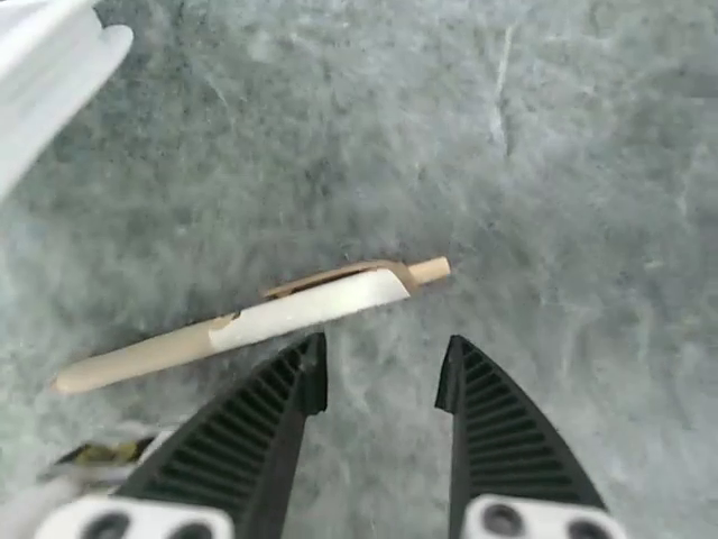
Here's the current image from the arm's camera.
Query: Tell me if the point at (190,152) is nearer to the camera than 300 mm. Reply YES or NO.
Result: YES
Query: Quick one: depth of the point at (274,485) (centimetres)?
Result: 9.2 cm
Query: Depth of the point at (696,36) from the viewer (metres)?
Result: 0.138 m
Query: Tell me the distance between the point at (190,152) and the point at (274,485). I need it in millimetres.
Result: 122 mm
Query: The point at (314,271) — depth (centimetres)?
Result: 16.6 cm
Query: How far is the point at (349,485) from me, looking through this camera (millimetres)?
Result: 167 mm
